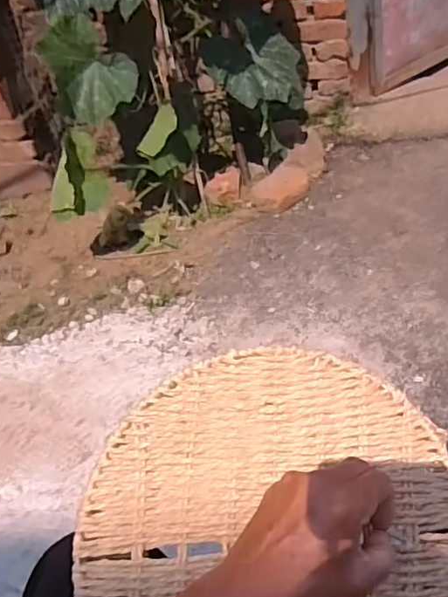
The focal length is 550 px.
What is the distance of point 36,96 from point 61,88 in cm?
61.8

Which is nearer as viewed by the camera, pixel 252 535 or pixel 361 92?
pixel 252 535

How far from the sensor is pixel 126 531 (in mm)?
404

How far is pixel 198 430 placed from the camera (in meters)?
0.43

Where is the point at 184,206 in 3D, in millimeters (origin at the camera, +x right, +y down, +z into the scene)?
(-116, -289, 1844)

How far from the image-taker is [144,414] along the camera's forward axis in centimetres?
43.9

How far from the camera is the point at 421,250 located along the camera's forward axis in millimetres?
1538

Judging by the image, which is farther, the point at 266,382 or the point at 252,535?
the point at 266,382

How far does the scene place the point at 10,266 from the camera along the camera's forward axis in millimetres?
1878

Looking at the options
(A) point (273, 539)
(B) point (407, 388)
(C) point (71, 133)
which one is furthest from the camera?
(C) point (71, 133)

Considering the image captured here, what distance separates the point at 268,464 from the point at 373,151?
180.8cm

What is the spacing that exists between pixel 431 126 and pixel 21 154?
148.9 cm

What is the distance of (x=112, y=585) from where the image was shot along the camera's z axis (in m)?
0.39

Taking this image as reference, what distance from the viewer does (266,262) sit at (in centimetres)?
160.2

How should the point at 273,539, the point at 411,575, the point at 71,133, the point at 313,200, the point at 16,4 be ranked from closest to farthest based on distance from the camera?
the point at 273,539 → the point at 411,575 → the point at 71,133 → the point at 313,200 → the point at 16,4

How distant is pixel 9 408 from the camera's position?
4.480ft

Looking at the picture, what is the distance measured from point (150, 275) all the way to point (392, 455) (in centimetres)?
132.0

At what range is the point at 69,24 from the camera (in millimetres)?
1563

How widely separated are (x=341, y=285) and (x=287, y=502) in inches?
47.39

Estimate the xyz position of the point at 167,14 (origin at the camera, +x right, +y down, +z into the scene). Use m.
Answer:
(-0.159, -0.860, 1.807)

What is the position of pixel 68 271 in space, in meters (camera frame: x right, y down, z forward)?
(-0.464, -0.076, 1.794)

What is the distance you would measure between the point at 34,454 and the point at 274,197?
102.8cm

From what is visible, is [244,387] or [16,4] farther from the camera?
[16,4]
